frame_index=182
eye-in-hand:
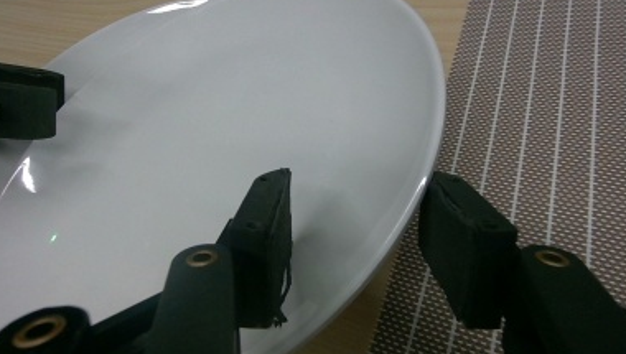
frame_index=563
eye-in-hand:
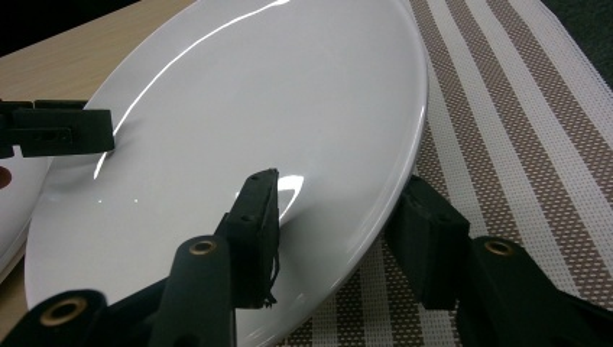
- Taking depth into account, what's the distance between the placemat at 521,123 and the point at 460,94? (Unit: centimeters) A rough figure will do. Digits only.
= 4
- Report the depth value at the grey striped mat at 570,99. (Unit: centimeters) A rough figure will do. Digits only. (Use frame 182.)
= 16
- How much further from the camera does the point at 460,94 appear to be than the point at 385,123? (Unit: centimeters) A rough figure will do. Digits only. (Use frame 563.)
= 8
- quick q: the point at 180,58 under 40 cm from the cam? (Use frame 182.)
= yes
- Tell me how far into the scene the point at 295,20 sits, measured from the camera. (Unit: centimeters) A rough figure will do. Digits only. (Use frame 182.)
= 19
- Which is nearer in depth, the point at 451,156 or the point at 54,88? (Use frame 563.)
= point at 451,156
